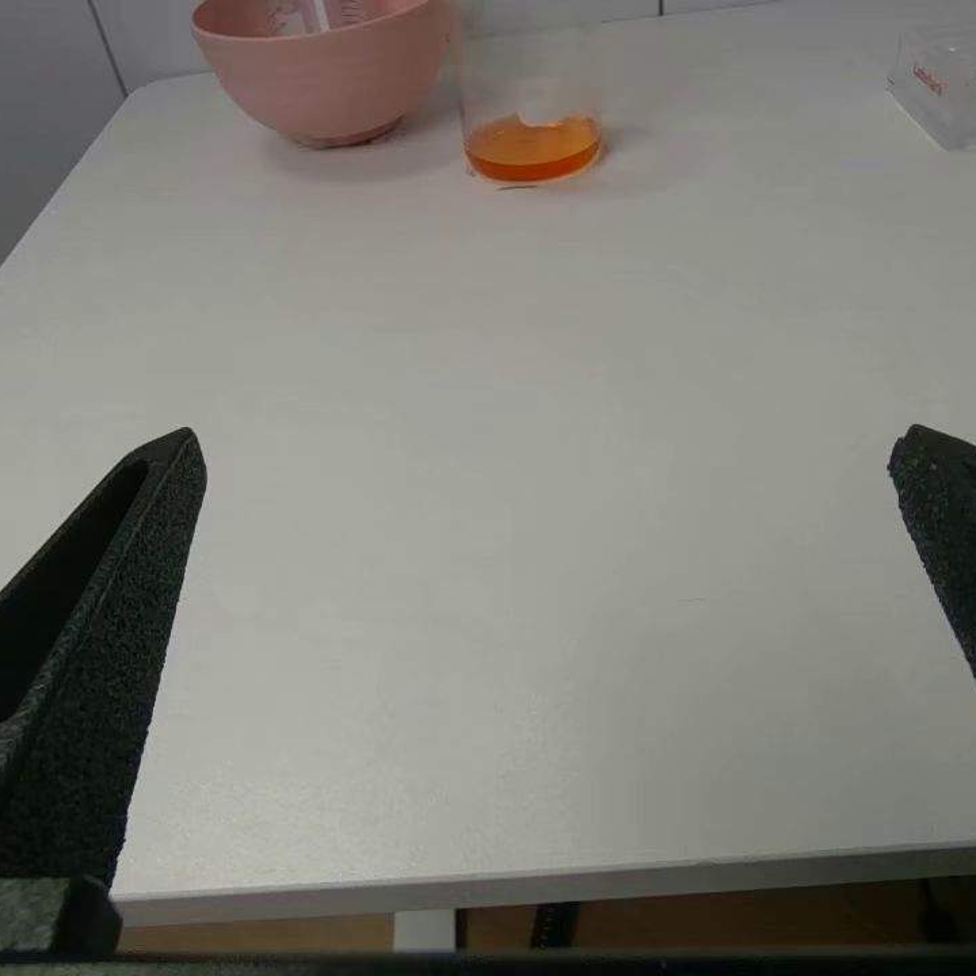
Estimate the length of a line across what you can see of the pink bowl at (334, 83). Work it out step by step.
True span ≈ 12.1 cm
Opposite edges: (217, 73), (437, 73)
Span in pixels = 437 - 217 = 220 px
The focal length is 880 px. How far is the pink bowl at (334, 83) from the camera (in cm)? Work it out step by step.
Distance from the camera = focal length × true span / span in pixels = 880 × 12.1 / 220 = 48.4 cm
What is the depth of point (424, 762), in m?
0.23
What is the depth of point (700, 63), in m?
0.53
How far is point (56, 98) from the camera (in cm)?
66.7
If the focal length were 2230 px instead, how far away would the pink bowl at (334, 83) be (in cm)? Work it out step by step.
Distance from the camera = focal length × true span / span in pixels = 2230 × 12.1 / 220 = 122.7 cm
